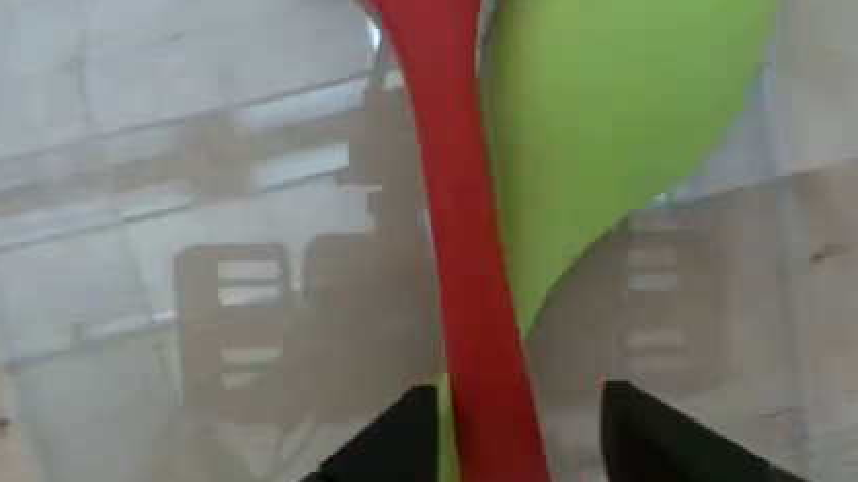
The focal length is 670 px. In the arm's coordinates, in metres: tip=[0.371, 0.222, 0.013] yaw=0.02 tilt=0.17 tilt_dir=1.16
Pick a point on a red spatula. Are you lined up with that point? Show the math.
Red spatula: pixel (458, 222)
Spot straight below the gripper: (514, 405)
Offset right in the picture: about -0.009 m
Offset up in the picture: about 0.030 m
Picture right, in the arm's axes = (cos(yaw), sin(yaw)) = (cos(0.02), sin(0.02)) = (1.000, 0.020)
Picture up, in the arm's axes = (-sin(yaw), cos(yaw)) = (-0.020, 1.000)
Move = offset right * picture right + offset up * picture up = -0.009 * (1.000, 0.020) + 0.030 * (-0.020, 1.000) = (-0.010, 0.030) m
Target = tip + move = (0.371, 0.222) + (-0.010, 0.030) = (0.361, 0.252) m
Distance to move = sqrt((-0.010)^2 + 0.030^2) = 0.032 m
Lined up (within 0.02 m)? 0.032 >= 0.02, so no
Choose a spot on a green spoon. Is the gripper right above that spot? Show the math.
Green spoon: pixel (633, 89)
Spot straight below the gripper: (514, 405)
Offset right in the picture: about 0.017 m
Offset up in the picture: about 0.050 m
Picture right, in the arm's axes = (cos(yaw), sin(yaw)) = (cos(0.02), sin(0.02)) = (1.000, 0.020)
Picture up, in the arm's axes = (-sin(yaw), cos(yaw)) = (-0.020, 1.000)
Move = offset right * picture right + offset up * picture up = 0.017 * (1.000, 0.020) + 0.050 * (-0.020, 1.000) = (0.016, 0.050) m
Target = tip + move = (0.371, 0.222) + (0.016, 0.050) = (0.387, 0.272) m
Distance to move = sqrt(0.016^2 + 0.050^2) = 0.052 m
Lined up (within 0.02 m)? 0.052 >= 0.02, so no
